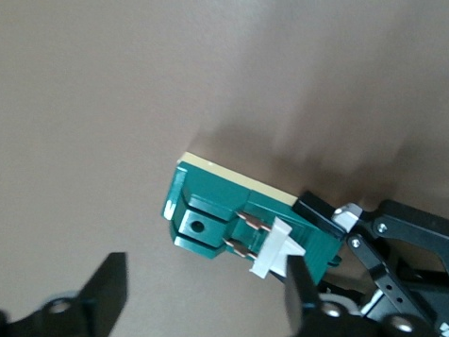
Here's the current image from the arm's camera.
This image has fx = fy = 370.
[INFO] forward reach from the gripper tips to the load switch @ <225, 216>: 6.1 cm
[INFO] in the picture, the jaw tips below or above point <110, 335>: above
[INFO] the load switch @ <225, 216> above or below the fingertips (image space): above
